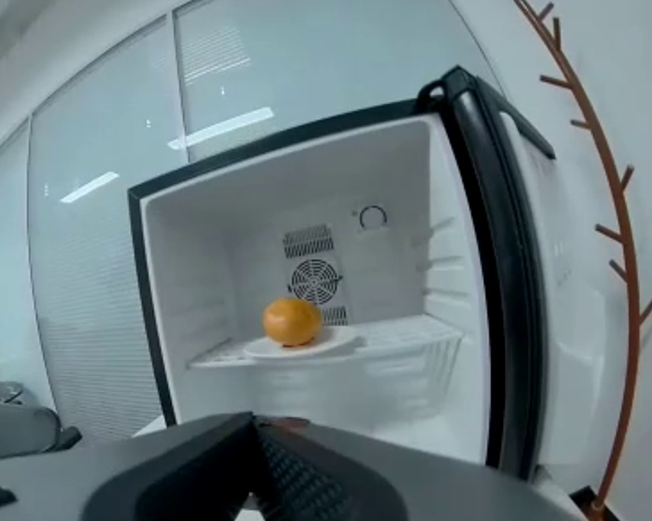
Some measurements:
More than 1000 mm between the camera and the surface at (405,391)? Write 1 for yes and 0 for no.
0

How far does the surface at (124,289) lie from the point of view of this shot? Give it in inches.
32.9 in

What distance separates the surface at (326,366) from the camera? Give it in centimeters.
48.3 cm

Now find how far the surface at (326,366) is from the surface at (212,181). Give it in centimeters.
37.2 cm

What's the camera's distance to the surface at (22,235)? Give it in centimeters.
90.4 cm

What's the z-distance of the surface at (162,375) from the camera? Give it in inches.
11.2 in

